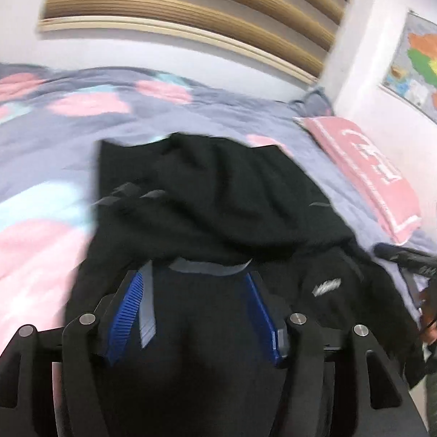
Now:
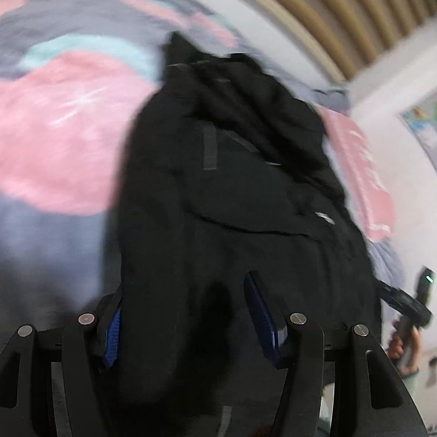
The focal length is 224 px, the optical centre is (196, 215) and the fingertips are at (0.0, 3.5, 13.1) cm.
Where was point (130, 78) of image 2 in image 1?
[62, 240]
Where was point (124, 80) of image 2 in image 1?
[56, 248]
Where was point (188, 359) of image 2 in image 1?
out of view
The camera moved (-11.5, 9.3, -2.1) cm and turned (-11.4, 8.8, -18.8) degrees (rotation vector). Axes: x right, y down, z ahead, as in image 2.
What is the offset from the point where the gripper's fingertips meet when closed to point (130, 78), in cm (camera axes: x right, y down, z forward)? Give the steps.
Same point in image 1: (62, 240)
Lens distortion: too large to triangulate
Depth by eye ≈ 21.9 cm
Right of the camera ≈ -7.8 cm
Down from the camera ≈ -16.2 cm
From the fingertips = (right, down, depth) − fingertips = (-7.8, -16.2, 21.9) − (0.0, 3.5, 13.1) = (-7.8, -19.7, 8.8) cm
Between the fingers? no
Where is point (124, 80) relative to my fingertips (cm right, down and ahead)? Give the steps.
Same point in image 1: (56, 248)
Lens distortion: too large to triangulate
Depth by eye ≈ 21.1 cm
Right of the camera ≈ -8.1 cm
Down from the camera ≈ -15.3 cm
From the fingertips = (right, down, depth) − fingertips = (-8.1, -15.3, 21.1) − (0.0, 3.5, 13.1) = (-8.1, -18.8, 8.0) cm
Between the fingers? no
